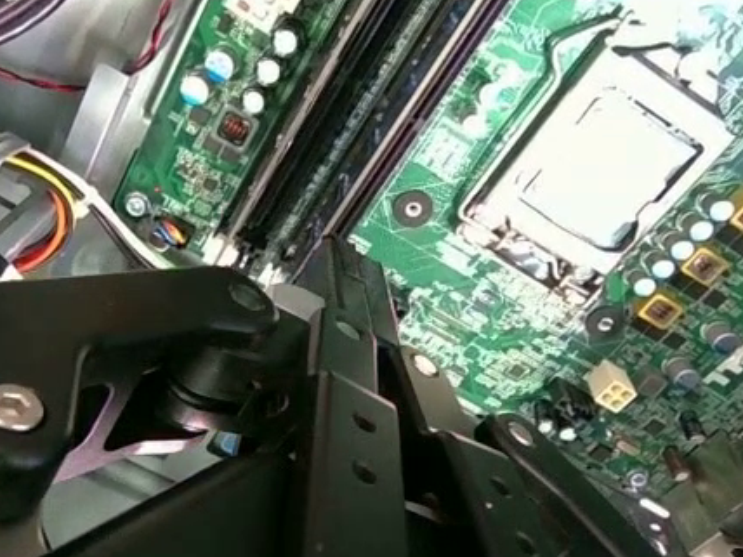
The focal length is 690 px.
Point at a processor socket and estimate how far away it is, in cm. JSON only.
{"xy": [624, 139], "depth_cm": 18.7}
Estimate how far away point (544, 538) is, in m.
0.087
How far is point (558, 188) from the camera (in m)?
0.196
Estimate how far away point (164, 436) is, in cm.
11.4
